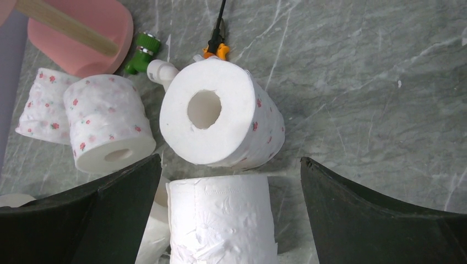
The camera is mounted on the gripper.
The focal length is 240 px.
Suppose a gust pushed the plain roll seen at x=221, y=222 leftward in the camera's view. Would that bring it nearer to the rose-dotted paper towel roll seen at x=110, y=134 side to side? Answer in JSON. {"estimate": "yes"}
If I drag the rose-dotted paper towel roll seen at x=110, y=134 straight away from the plain roll seen at x=221, y=222, which way does it move in the image, right or left? Answer in JSON. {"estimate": "left"}
